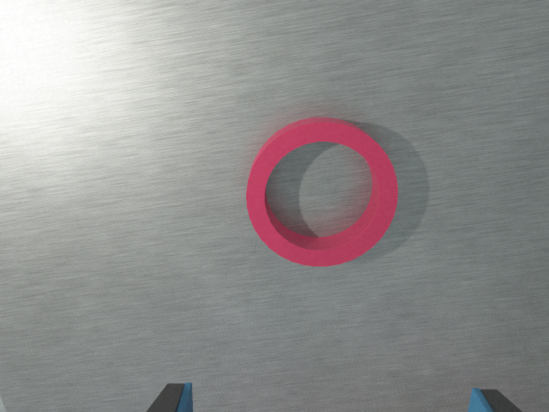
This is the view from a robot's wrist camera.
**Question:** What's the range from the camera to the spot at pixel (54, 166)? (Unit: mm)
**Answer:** 316 millimetres

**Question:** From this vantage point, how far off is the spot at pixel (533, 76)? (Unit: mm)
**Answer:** 293 millimetres

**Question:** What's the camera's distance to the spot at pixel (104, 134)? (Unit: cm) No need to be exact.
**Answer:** 31 centimetres

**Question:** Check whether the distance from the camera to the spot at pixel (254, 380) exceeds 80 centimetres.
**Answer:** No

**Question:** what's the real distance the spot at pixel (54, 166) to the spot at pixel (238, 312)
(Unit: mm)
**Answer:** 173 millimetres

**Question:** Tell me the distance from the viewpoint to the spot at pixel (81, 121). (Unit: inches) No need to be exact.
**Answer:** 12 inches

